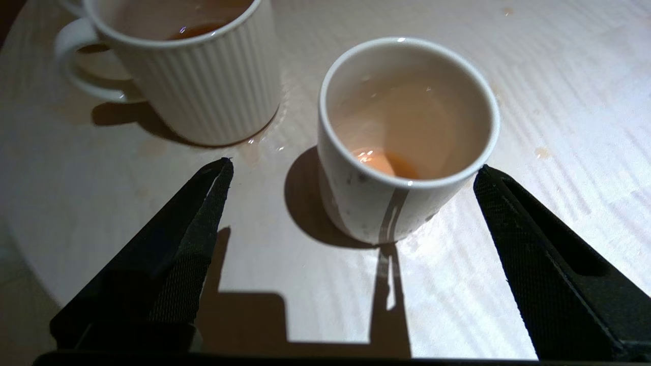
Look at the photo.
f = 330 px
> Guess how far pixel (64, 257) is from the lens.
21.4 cm
> Guess how far the cup at (407, 137) is from the lens.
21.2 cm
> Guess how far the little tea at (389, 163) is from the lens.
23.4 cm
> Guess how far pixel (124, 132) is from the lens.
26.1 cm
> Guess how far pixel (344, 198) is from the lens.
16.6 cm
> Guess how far pixel (293, 346) is from the lens.
19.7 cm
> Determine whether pixel (420, 123) is positioned farther from the camera than pixel (621, 299).
yes
